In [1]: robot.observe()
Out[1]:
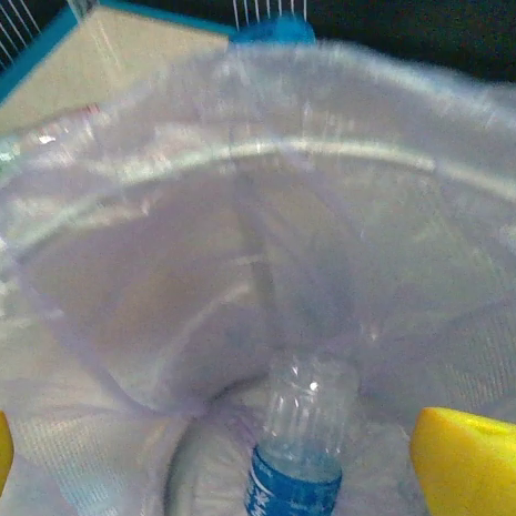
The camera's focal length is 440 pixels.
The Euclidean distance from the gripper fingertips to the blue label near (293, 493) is 22.7 cm.
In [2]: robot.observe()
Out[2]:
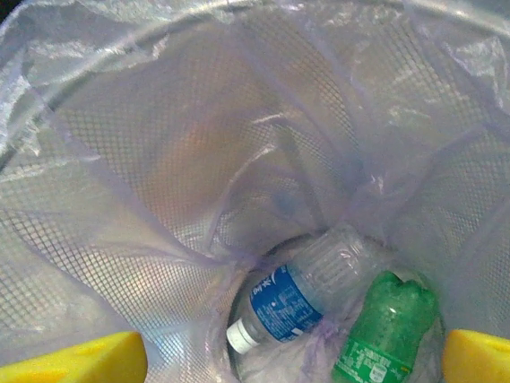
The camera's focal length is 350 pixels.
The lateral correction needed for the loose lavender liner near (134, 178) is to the left.
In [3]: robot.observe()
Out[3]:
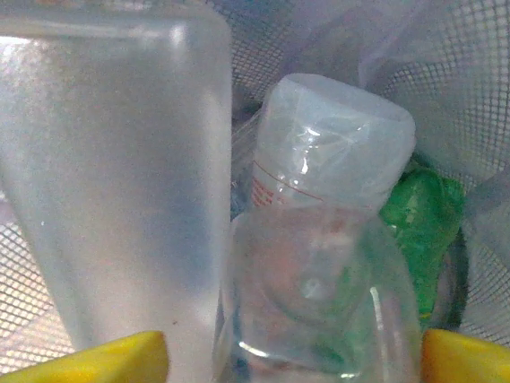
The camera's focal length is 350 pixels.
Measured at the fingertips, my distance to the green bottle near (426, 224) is 12.1 cm.
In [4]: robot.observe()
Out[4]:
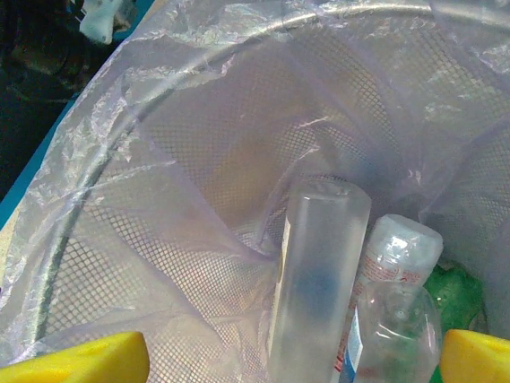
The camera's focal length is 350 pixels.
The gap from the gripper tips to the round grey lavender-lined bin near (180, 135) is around 14.7 cm.
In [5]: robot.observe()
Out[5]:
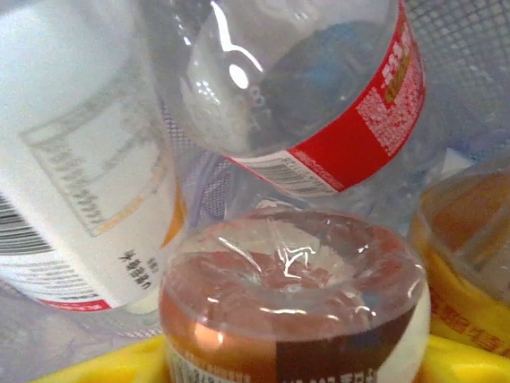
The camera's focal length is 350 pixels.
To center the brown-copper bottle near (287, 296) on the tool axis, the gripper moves 0.1 cm to the left and 2.9 cm up.
